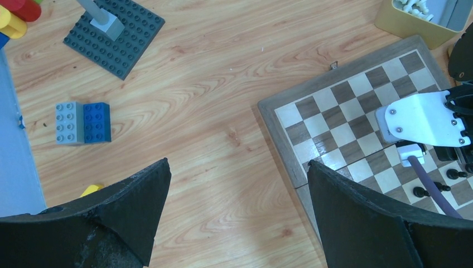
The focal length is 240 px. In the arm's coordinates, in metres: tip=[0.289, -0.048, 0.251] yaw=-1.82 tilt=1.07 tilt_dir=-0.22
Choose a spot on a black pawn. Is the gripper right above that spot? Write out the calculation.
Black pawn: at (419, 192)
Going straight down, the gripper lands at: (246, 173)
Gap right in the picture ≈ 0.252 m
Gap up in the picture ≈ -0.026 m
Picture right, in the arm's axes = (cos(yaw), sin(yaw)) = (cos(-1.82), sin(-1.82)) = (-0.247, -0.969)
Picture up, in the arm's axes = (-sin(yaw), cos(yaw)) = (0.969, -0.247)
Move = gap right · picture right + gap up · picture up = 0.252 · (-0.247, -0.969) + (-0.026) · (0.969, -0.247) = (-0.087, -0.238) m
Target = tip + move = (0.289, -0.048) + (-0.087, -0.238) = (0.202, -0.286) m
Distance to move = √((-0.087)² + (-0.238)²) = 0.253 m
Lined up (within 0.02 m)? 0.253 ≥ 0.02, so no
